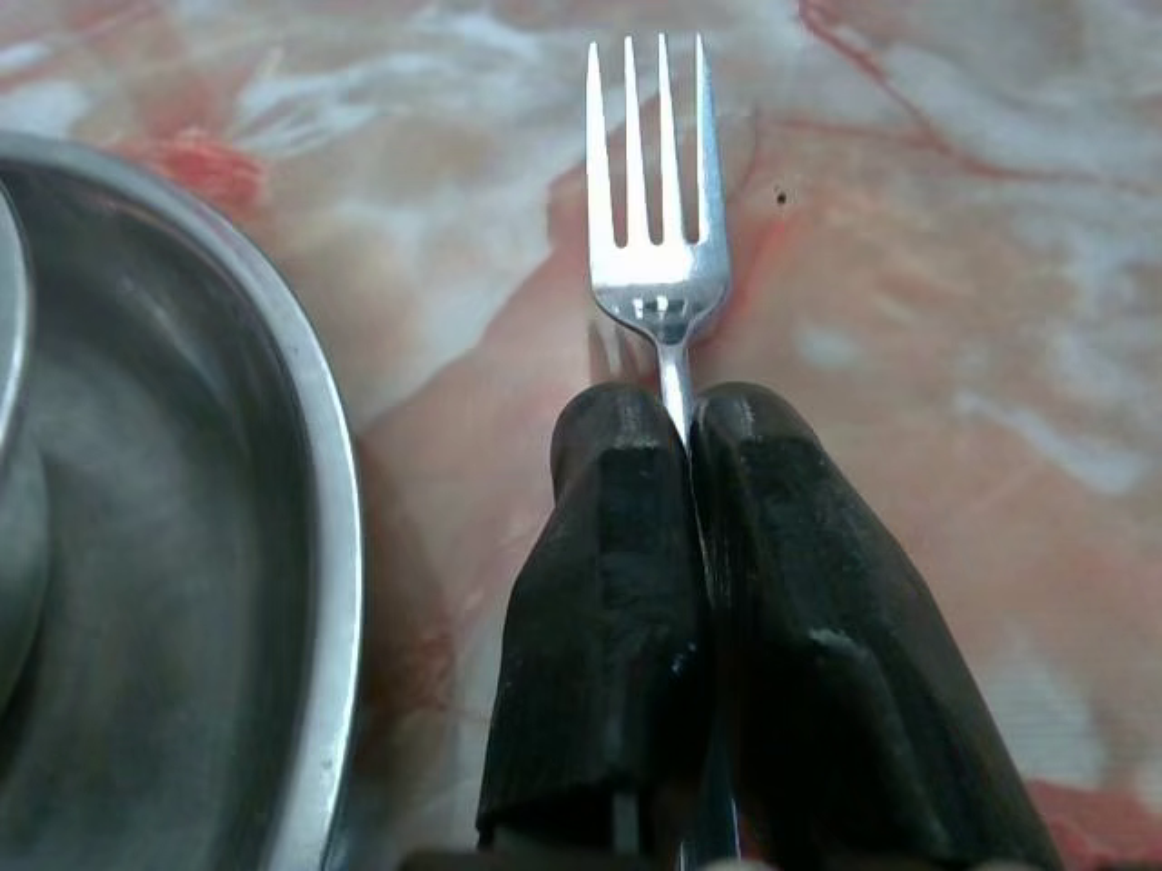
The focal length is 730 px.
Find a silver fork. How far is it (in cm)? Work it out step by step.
Location: (663, 289)
Edge pixels: (588, 243), (726, 235)
Apparent span = sqrt((726 - 588)^2 + (243 - 235)^2) = 138 px
Real span ≈ 2.5 cm
Depth = focal length * real span / apparent span = 730 * 2.5 / 138 = 13.2 cm
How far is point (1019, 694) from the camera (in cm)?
10.1
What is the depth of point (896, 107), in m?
0.179
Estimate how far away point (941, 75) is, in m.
0.187
